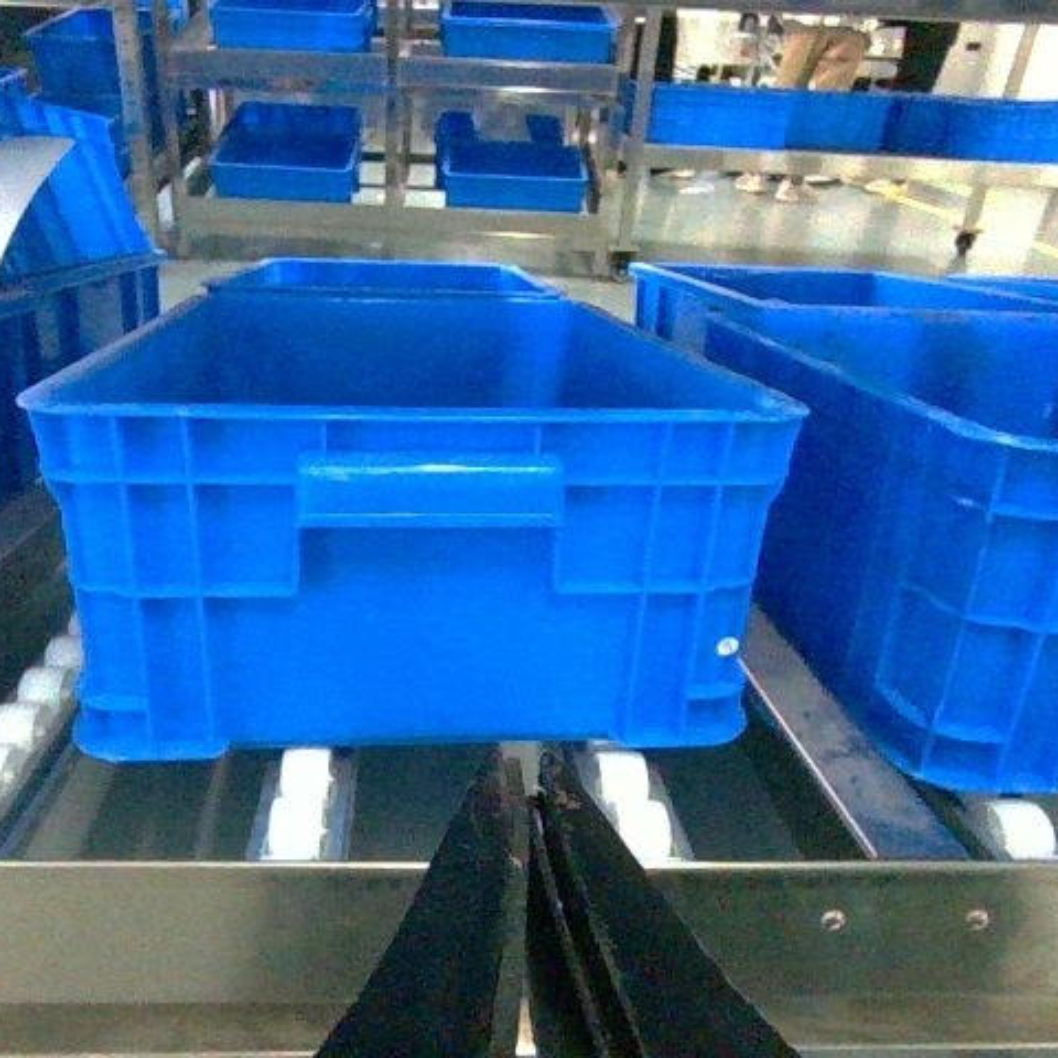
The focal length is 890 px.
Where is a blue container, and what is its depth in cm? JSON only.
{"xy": [468, 512], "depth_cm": 34.4}
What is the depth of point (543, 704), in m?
0.407
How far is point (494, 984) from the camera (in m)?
0.064
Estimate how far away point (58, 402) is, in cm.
36.5
